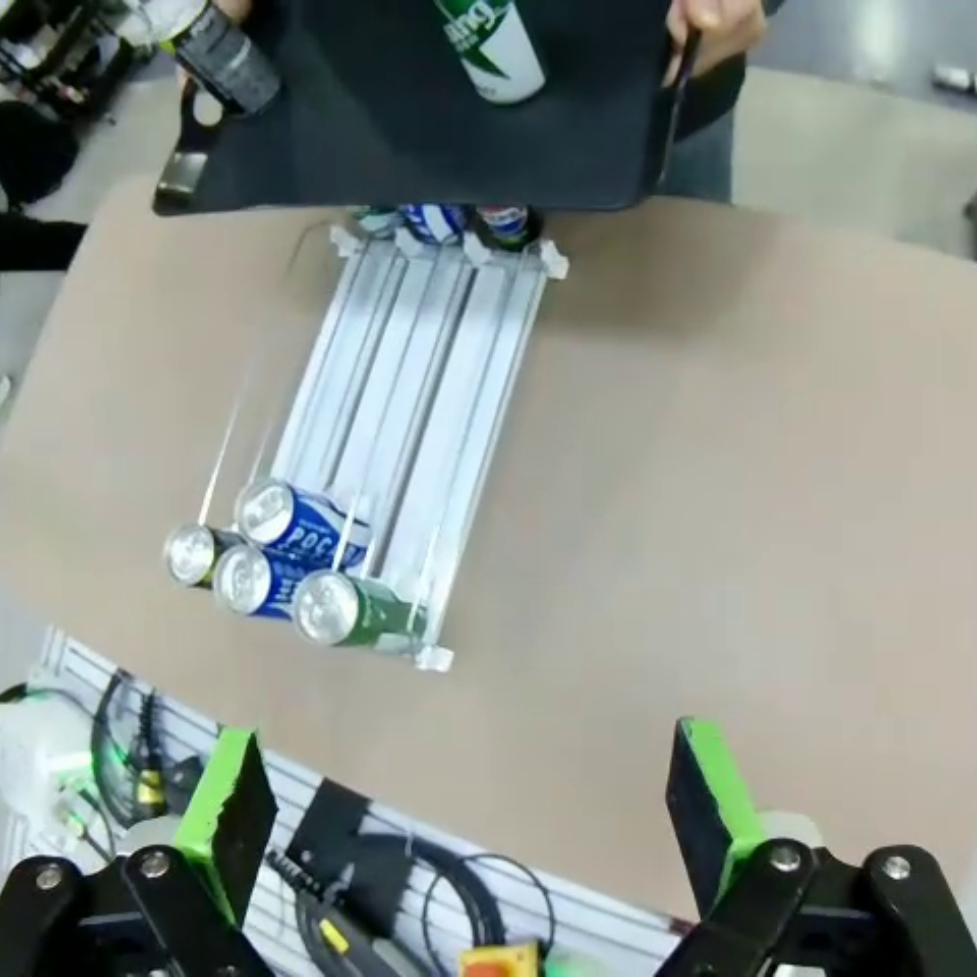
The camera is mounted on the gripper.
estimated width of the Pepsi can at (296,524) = 0.051 m
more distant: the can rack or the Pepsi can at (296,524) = The can rack
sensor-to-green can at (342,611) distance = 0.494 m
